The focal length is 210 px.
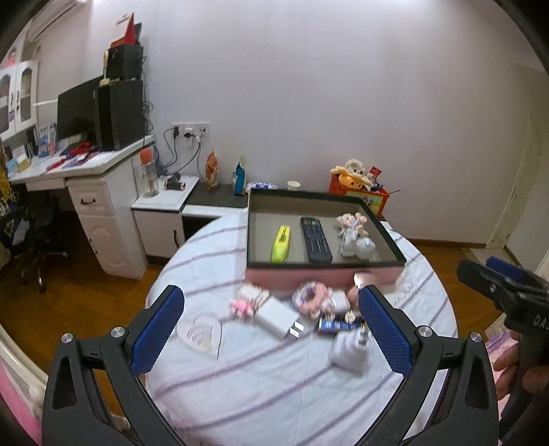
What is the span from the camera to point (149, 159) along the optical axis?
36.47 inches

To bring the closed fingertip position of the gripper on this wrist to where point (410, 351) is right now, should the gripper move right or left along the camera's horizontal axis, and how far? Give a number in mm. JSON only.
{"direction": "right", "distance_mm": 53}

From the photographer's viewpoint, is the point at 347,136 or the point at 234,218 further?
the point at 347,136

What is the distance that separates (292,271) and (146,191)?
3.460 feet

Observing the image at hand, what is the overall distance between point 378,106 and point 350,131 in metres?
0.258

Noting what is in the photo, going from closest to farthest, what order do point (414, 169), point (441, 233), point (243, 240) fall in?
point (243, 240), point (414, 169), point (441, 233)

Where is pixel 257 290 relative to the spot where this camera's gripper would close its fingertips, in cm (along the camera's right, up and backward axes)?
(-1.7, -5.6, -15.9)

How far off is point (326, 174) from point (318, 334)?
1.184 metres

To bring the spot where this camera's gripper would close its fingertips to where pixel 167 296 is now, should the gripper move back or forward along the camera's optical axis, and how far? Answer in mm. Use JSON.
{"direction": "back", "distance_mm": 38}

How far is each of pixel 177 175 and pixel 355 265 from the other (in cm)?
119.6

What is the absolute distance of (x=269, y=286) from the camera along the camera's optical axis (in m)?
0.315

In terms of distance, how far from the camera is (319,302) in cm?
27.9

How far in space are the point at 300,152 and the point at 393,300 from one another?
1073 mm

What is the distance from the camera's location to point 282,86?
99.0cm

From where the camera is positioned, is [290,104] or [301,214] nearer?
[301,214]

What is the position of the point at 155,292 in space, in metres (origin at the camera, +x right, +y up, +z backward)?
(-0.181, -0.105, -0.292)

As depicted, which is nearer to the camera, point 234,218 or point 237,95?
point 234,218

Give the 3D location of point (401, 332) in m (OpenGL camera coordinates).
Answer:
(0.053, -0.043, -0.065)

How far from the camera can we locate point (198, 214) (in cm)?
101.5

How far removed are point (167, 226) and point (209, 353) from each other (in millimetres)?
954

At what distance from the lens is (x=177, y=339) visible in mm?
229

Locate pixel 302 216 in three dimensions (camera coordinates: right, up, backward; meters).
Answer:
(0.079, 0.023, -0.500)

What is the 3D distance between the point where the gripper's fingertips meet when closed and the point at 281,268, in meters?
0.171

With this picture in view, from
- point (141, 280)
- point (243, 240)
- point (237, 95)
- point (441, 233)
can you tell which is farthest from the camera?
point (441, 233)

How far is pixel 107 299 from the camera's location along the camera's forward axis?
3.053 feet

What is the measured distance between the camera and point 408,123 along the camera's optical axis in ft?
3.506

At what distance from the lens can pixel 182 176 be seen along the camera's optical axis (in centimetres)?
125.6
